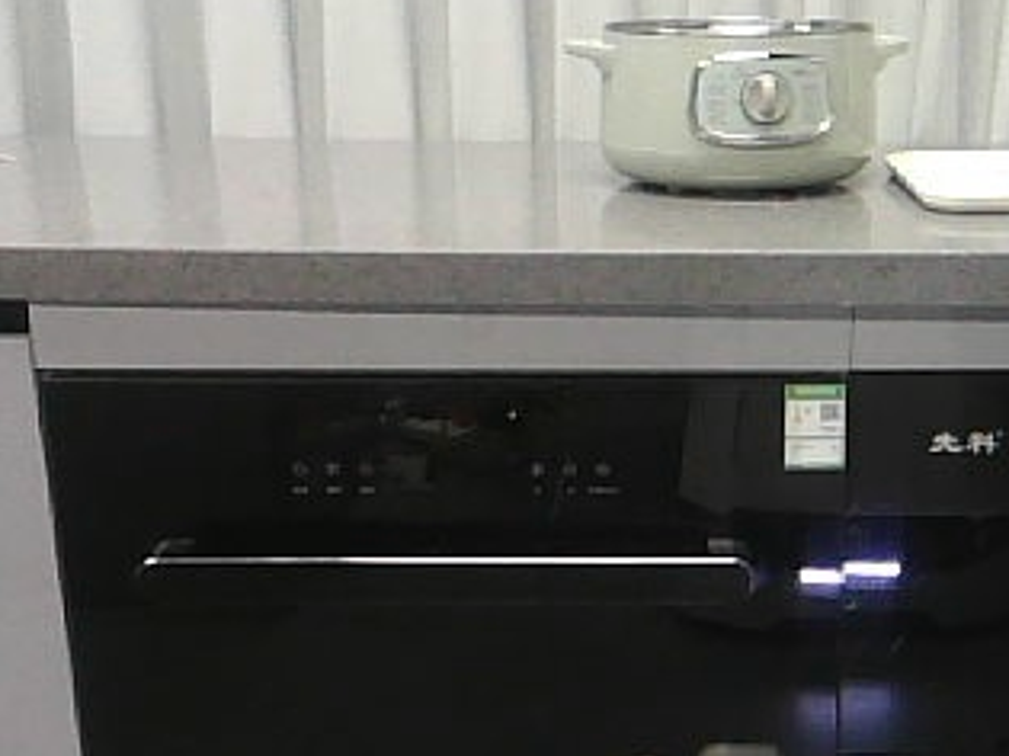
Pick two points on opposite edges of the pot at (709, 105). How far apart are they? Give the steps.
Real span ≈ 22.9 cm
Endpoints: (603, 105), (872, 105)
Apparent span = 872 - 603 = 269 px
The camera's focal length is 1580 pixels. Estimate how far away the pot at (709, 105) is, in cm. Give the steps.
Depth = focal length * real span / apparent span = 1580 * 22.9 / 269 = 134.5 cm
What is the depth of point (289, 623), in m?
1.206
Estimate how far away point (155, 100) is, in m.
1.743
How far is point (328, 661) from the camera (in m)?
1.218
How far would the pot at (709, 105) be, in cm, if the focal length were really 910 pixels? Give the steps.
Depth = focal length * real span / apparent span = 910 * 22.9 / 269 = 77.5 cm
